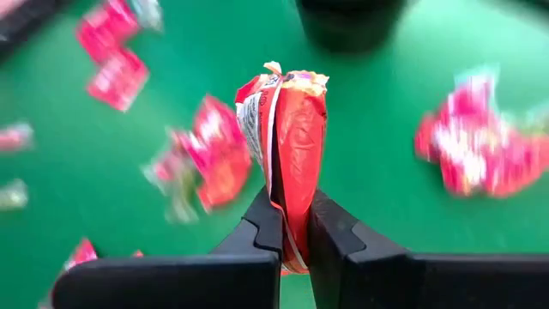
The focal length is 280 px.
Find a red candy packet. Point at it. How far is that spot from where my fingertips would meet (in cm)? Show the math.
Where the fingertips would meet: pixel (300, 201), depth ≈ 10.9 cm
Red candy packet: pixel (117, 84), depth ≈ 38.3 cm
Forward = object depth - fingertip depth = 38.3 - 10.9 = 27.4 cm
Right of the fingertips ≈ -22.7 cm
Down from the fingertips ≈ -11.3 cm
Distance = √(forward² + right² + down²) = √(27.4² + (-22.7)² + (-11.3)²) = 37.3 cm
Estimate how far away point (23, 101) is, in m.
0.41
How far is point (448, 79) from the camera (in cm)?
30.4
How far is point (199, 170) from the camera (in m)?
0.31
